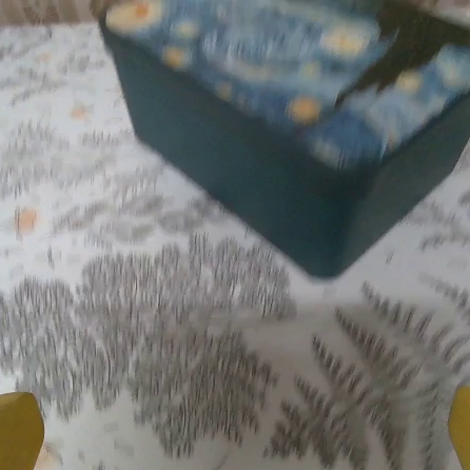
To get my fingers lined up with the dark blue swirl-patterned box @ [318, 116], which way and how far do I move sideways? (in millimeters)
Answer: right by 29 millimeters
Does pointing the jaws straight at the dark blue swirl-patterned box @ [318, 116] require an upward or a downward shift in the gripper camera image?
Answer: up
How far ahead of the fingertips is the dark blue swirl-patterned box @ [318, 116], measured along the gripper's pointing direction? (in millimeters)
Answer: 95 millimeters
